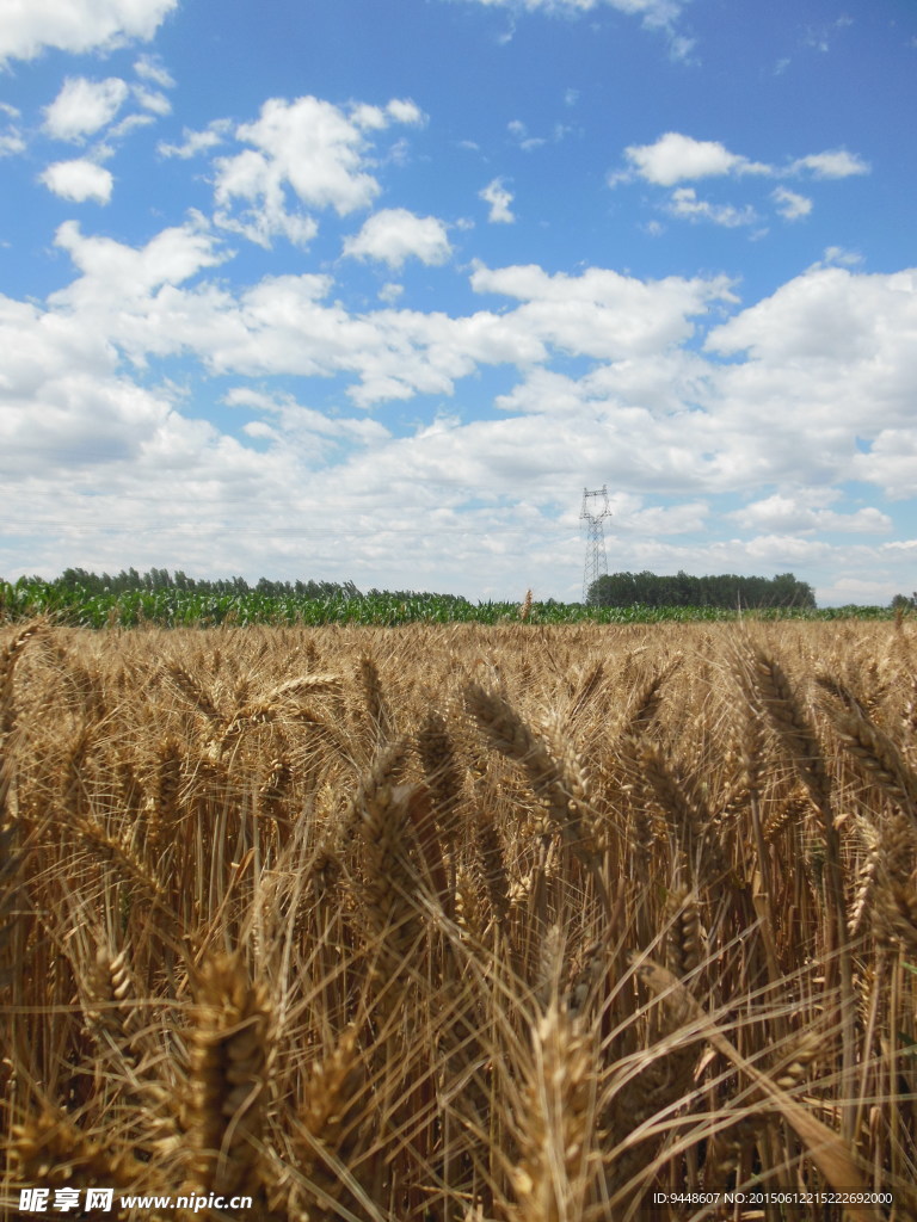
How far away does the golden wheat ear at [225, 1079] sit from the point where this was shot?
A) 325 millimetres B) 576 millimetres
A) 325 millimetres
